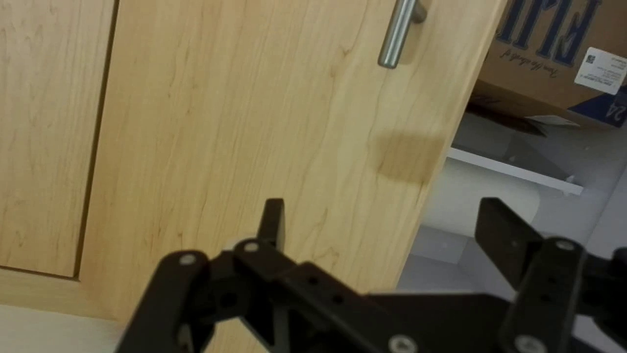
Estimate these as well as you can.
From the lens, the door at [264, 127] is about 0.30 m away.
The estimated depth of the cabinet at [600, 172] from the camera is 0.59 m.
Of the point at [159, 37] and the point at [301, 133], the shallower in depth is the point at [301, 133].
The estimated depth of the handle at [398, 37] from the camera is 0.21 m.
